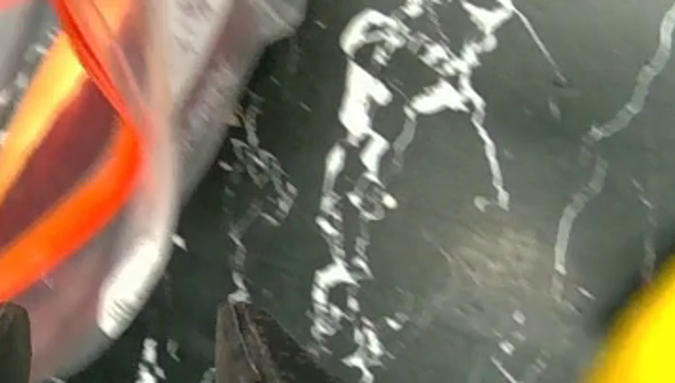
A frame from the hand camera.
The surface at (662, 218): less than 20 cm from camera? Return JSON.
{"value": false}
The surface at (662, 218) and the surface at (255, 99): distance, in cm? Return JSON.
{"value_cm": 16}
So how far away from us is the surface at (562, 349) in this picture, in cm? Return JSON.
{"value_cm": 33}
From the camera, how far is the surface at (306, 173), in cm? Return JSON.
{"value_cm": 35}
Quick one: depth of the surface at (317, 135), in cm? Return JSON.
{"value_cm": 35}
